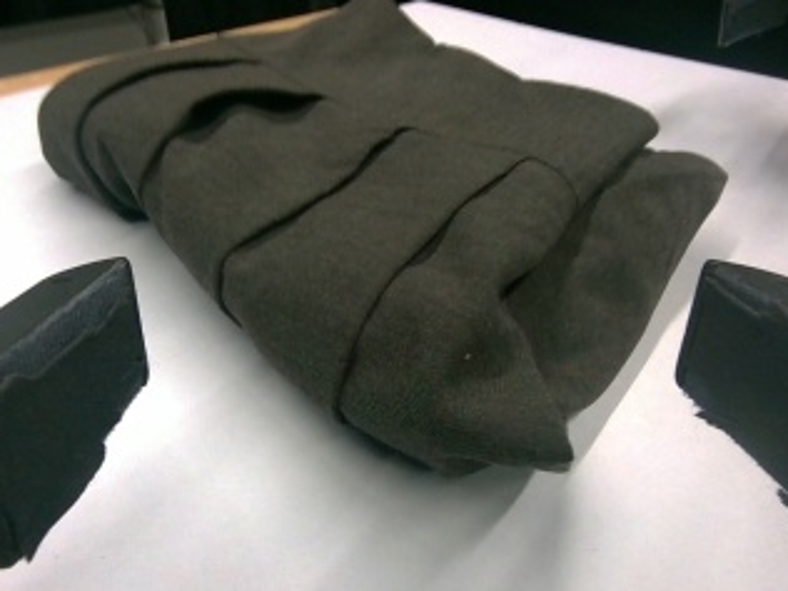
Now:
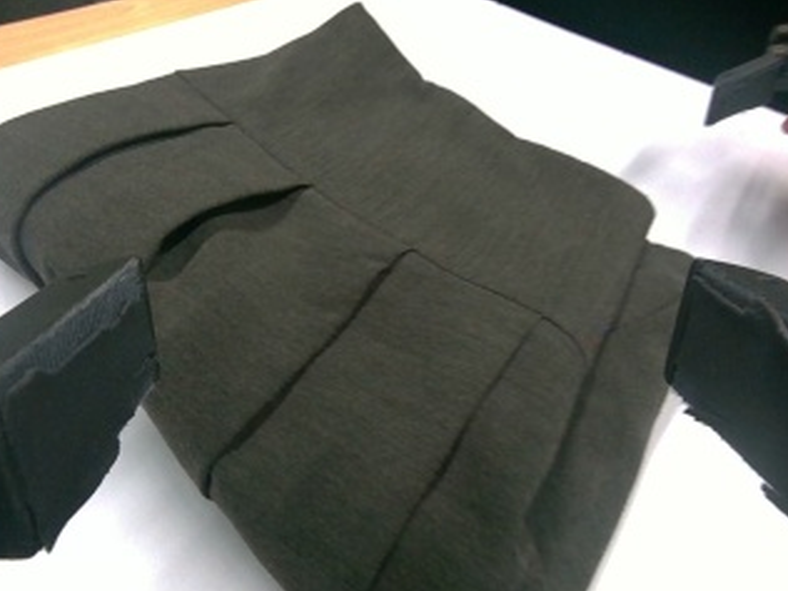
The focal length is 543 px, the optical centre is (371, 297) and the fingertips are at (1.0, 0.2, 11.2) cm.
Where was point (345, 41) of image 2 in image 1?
[363, 13]
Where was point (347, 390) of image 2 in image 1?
[345, 210]
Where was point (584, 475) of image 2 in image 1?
[582, 307]
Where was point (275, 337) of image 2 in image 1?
[285, 183]
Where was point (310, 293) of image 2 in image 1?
[319, 159]
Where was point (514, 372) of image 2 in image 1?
[500, 188]
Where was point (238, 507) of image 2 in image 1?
[243, 291]
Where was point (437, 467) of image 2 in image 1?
[422, 242]
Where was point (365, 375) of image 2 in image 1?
[362, 201]
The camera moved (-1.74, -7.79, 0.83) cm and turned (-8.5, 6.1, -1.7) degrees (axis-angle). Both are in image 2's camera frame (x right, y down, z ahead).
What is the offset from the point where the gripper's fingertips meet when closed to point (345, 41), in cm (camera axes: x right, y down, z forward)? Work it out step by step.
Match in image 1: (363, 13)
Lens distortion: small
Corrected for the turn = (363, 13) rotated by (8.5, -6.1, 1.7) degrees = (312, -103)
Shift in y = -103 - 41 = -144 px
Pixels from centre = -103 - 297 = -400 px
Depth = (focal length * move down - pixels from centre * move ahead) / shift = (543 * (-7.79) - (-400) * 0.83) / (-144) = (-4229.97 - (-332)) / (-144) = -3897.97 / (-144) = 27.1 cm
Right of the camera = (x - centre x) * depth / focal length = (345 - 371) * 27.1 / 543 = -1.3 cm
Down from the camera = (y - centre y) * depth / focal length = (41 - 297) * 27.1 / 543 = -12.8 cm
From the fingertips = (right, down, depth) - fingertips = (-1.3, -12.8, 27.1) - (1.0, 0.2, 11.2) = (-2.3, -13.0, 15.9) cm
Between the fingers? no
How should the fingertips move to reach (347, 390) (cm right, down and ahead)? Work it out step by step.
Match in image 1: (345, 210)
Lens distortion: small
Corrected for the turn = (345, 210) rotated by (8.5, -6.1, 1.7) degrees = (288, 122)
Shift in y = 122 - 390 = -268 px
Pixels from centre = 122 - 297 = -175 px
Depth = (focal length * move down - pixels from centre * move ahead) / shift = (543 * (-7.79) - (-175) * 0.83) / (-268) = (-4229.97 - (-145.25)) / (-268) = -4084.72 / (-268) = 15.2 cm
Right of the camera = (x - centre x) * depth / focal length = (347 - 371) * 15.2 / 543 = -0.7 cm
Down from the camera = (y - centre y) * depth / focal length = (390 - 297) * 15.2 / 543 = 2.6 cm
From the fingertips = (right, down, depth) - fingertips = (-0.7, 2.6, 15.2) - (1.0, 0.2, 11.2) = (-1.7, 2.4, 4.0) cm
Between the fingers? no
